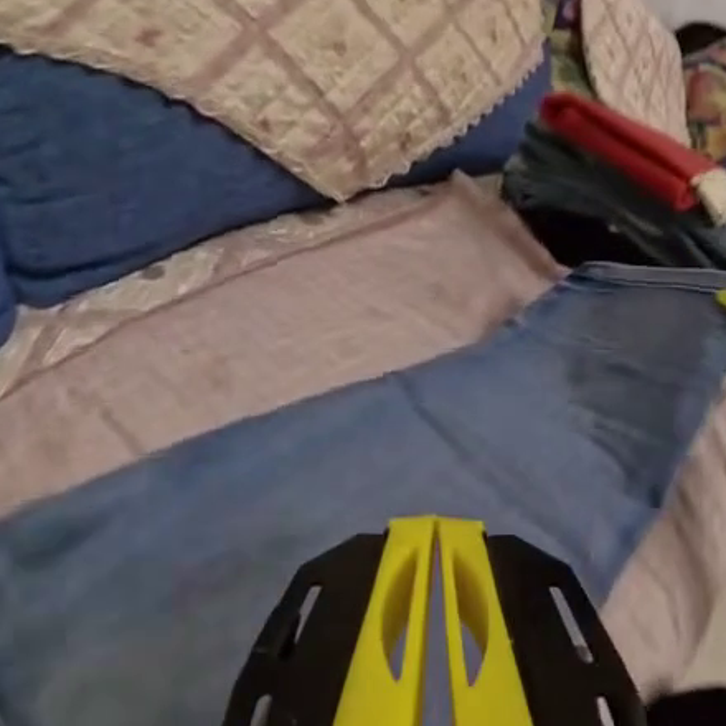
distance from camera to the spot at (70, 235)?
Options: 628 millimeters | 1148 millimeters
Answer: 628 millimeters
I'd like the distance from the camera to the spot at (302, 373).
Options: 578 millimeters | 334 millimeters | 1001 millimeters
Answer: 578 millimeters
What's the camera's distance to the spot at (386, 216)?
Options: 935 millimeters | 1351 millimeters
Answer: 935 millimeters
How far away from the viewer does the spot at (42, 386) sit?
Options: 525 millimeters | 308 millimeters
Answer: 525 millimeters
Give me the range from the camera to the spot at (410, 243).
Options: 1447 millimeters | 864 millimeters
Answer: 864 millimeters
